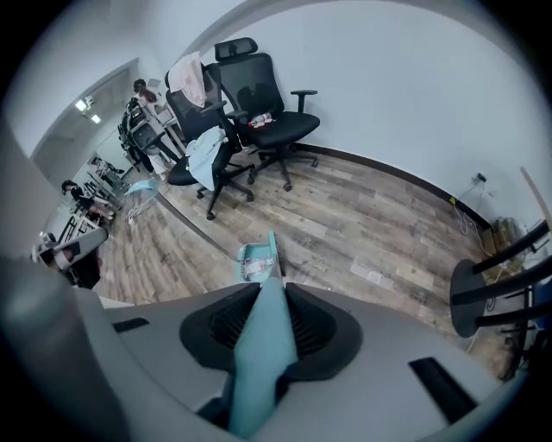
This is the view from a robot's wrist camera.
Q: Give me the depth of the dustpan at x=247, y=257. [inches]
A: 31.4 inches from the camera.
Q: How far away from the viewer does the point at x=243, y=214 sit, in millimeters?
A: It's roughly 1030 millimeters from the lens.
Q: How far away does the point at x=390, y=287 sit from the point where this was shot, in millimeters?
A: About 540 millimeters.
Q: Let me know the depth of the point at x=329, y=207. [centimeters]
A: It's about 89.9 centimeters away.
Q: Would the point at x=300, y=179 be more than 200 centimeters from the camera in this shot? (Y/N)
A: N
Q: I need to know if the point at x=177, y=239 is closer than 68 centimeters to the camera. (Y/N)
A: N
